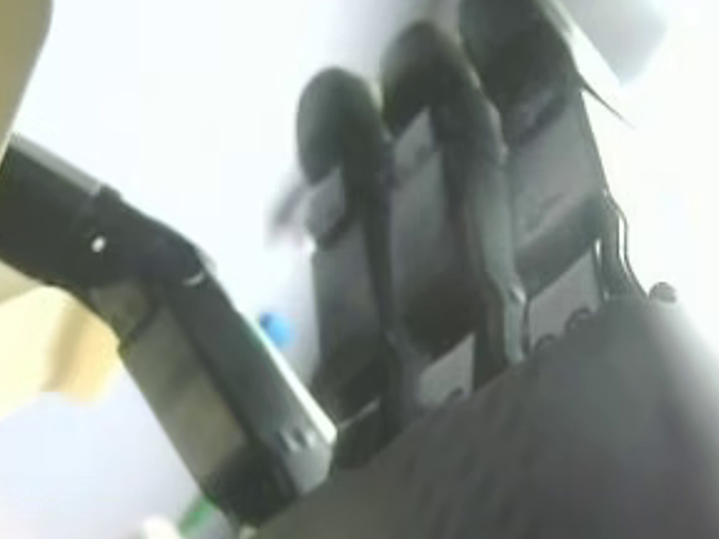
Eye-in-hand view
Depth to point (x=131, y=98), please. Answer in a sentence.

It's about 0.237 m away.

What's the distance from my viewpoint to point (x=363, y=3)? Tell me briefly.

0.320 m, roughly.

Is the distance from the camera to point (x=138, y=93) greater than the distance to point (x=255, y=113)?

Nope.

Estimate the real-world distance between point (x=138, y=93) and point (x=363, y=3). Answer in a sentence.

The distance is about 0.116 m.

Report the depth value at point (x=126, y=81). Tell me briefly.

0.229 m or so.

